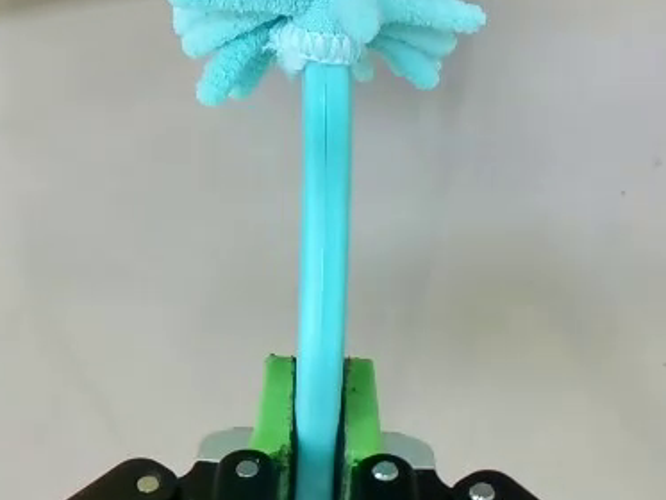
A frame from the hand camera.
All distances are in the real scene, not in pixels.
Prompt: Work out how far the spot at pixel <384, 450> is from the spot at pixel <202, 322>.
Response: approx 30.0 cm

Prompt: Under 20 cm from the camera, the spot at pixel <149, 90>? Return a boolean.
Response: False

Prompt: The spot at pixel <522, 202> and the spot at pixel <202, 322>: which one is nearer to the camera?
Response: The spot at pixel <522, 202>, by the look of it.

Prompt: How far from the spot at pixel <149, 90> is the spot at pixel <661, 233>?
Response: 31.2 cm

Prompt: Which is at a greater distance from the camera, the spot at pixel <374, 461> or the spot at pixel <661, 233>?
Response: The spot at pixel <661, 233>, it's more distant.

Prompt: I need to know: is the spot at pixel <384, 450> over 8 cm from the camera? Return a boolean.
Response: True

